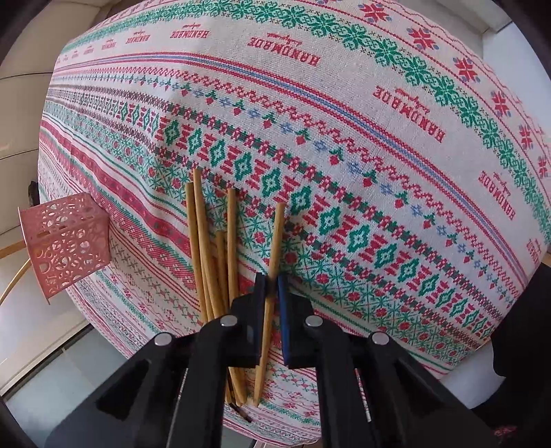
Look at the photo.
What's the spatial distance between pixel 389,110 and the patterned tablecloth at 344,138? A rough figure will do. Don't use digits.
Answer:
Three centimetres.
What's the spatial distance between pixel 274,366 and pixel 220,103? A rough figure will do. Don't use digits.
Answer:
Twenty centimetres.
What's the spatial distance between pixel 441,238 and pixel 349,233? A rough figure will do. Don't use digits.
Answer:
Five centimetres.
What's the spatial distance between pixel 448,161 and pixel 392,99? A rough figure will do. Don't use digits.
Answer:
Four centimetres.
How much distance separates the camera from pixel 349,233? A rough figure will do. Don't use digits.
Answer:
Ten centimetres.
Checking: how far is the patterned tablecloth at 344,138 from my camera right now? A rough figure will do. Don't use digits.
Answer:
Nine centimetres.
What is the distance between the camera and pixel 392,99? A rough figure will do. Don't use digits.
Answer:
Seven centimetres.
